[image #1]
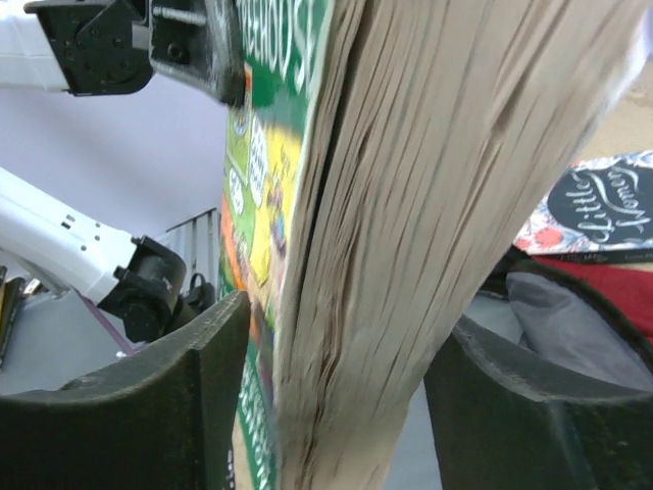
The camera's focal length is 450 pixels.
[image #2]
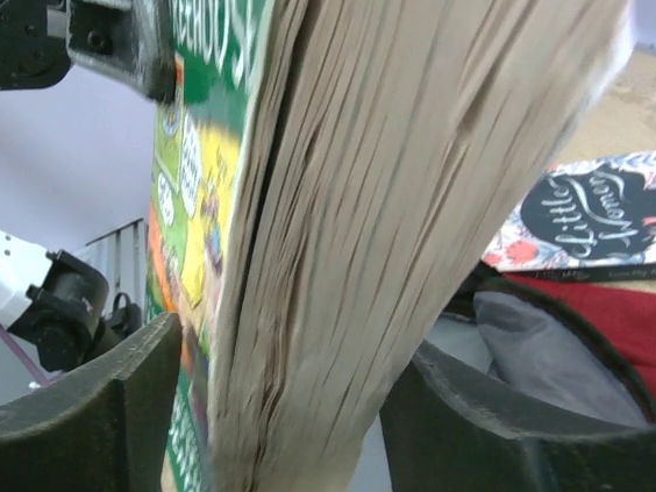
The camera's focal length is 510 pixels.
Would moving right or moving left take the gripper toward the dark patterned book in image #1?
Right

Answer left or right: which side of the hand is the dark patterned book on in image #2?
Right

